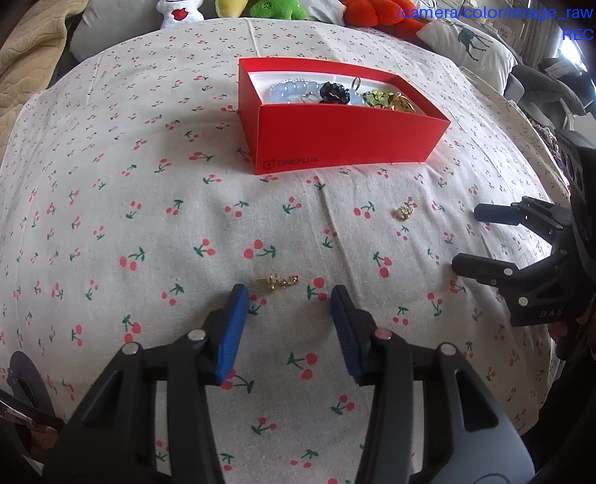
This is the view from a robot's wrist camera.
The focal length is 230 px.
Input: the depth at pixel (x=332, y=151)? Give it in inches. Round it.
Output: 6
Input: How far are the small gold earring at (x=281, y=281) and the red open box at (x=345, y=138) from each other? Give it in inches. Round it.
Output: 4
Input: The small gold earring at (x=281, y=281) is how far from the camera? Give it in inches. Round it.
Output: 5
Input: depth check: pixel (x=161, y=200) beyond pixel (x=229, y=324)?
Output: yes
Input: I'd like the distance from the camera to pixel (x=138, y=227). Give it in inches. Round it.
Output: 5
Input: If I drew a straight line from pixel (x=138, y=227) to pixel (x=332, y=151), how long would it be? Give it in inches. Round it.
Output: 6
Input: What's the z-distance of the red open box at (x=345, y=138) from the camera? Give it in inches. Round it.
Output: 6
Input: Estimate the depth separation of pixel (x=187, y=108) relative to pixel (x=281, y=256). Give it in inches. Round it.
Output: 2
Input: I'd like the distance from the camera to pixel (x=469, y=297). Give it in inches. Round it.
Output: 5
